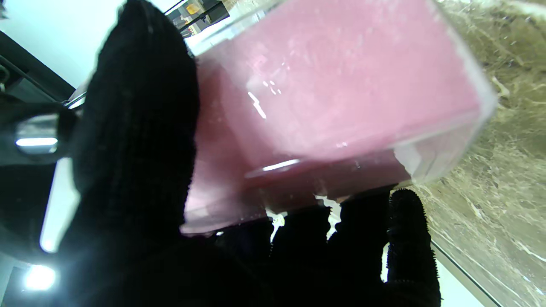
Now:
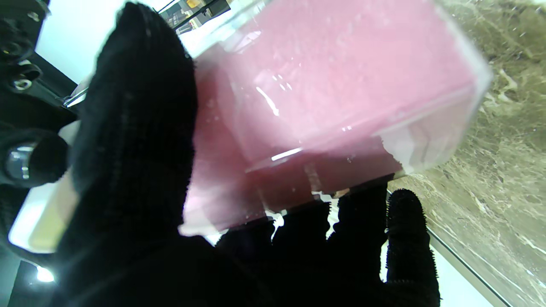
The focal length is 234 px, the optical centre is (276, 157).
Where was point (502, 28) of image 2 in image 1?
[494, 36]
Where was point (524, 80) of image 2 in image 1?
[515, 87]
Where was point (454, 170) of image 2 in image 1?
[450, 176]
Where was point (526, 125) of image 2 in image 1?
[519, 131]
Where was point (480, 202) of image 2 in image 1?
[476, 208]
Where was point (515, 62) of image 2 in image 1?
[507, 70]
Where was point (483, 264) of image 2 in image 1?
[480, 270]
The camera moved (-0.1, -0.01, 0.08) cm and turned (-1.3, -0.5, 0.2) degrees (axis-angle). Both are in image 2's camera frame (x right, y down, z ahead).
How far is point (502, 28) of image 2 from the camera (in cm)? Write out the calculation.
In image 1: (494, 36)
Lens distortion: too large to triangulate
Depth by eye ~ 11.8 cm
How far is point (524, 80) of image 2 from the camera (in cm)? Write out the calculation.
In image 1: (515, 87)
Lens distortion: too large to triangulate
Depth by eye ~ 12.5 cm
